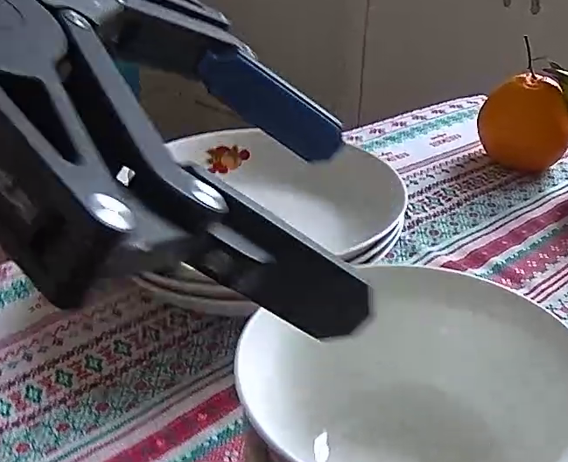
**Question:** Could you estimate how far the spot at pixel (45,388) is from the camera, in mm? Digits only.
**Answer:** 307

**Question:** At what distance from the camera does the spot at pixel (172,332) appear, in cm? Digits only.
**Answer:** 34.2

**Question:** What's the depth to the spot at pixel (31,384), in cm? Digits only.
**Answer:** 30.9

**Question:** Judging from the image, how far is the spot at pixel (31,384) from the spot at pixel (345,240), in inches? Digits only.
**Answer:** 7.9

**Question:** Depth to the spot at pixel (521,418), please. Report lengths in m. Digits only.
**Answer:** 0.196

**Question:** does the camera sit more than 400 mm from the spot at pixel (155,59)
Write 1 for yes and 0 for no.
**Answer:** 0

